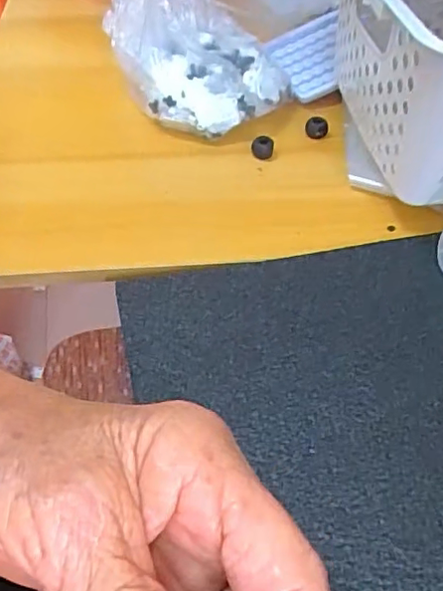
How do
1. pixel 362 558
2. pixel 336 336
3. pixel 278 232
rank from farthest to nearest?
pixel 278 232 > pixel 336 336 > pixel 362 558

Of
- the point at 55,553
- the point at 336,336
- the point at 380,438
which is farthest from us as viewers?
the point at 336,336

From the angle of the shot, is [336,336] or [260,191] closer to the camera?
[336,336]

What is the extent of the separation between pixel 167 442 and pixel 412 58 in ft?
0.87

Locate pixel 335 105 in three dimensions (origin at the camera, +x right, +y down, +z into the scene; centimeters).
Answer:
(9.8, -16.3, 48.3)

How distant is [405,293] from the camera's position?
335 millimetres

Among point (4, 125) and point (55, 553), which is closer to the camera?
point (55, 553)

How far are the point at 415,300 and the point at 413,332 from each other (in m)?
0.03

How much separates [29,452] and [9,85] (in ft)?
1.52

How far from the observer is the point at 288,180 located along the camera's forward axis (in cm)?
41.5

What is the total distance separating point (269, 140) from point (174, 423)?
323 millimetres

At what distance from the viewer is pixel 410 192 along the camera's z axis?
1.205ft

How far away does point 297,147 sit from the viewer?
446 mm

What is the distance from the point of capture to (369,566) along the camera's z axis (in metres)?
0.23

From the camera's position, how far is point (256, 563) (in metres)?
0.13

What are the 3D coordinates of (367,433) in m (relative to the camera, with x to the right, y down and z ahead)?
(0.069, 0.066, 0.271)

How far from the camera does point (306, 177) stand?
1.385ft

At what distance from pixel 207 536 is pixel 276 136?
36.2 centimetres

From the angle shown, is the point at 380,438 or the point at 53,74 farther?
the point at 53,74

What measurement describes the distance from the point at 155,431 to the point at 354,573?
0.13 metres

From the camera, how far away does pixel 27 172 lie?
406 millimetres

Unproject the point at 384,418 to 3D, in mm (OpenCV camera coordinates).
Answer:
(80, 60, 277)

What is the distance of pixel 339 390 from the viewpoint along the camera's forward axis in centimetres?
28.5
